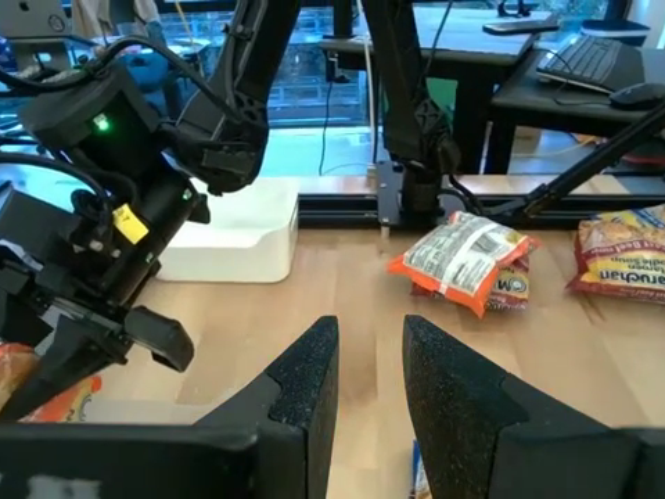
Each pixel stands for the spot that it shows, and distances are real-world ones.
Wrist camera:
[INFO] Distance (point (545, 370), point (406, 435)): 16.1 centimetres
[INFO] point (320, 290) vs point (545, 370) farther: point (320, 290)
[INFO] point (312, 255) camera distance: 61.0 centimetres
